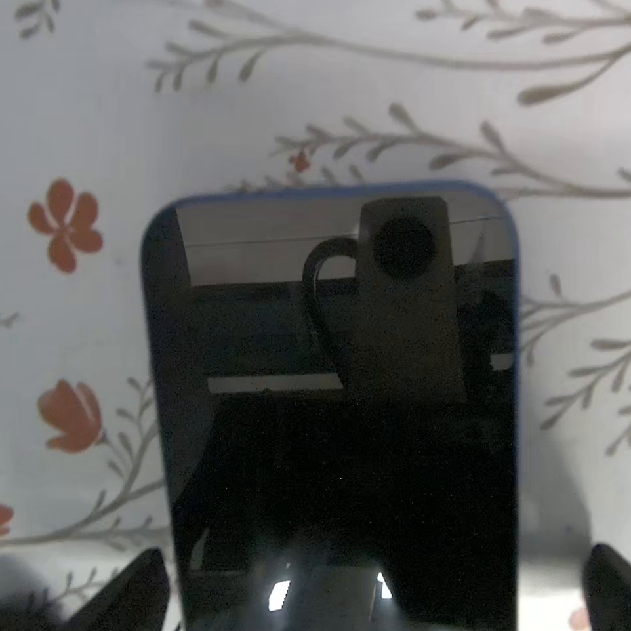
Are you pointing at the phone at (330, 304) closely enough that the miss is under 3 cm? Nope
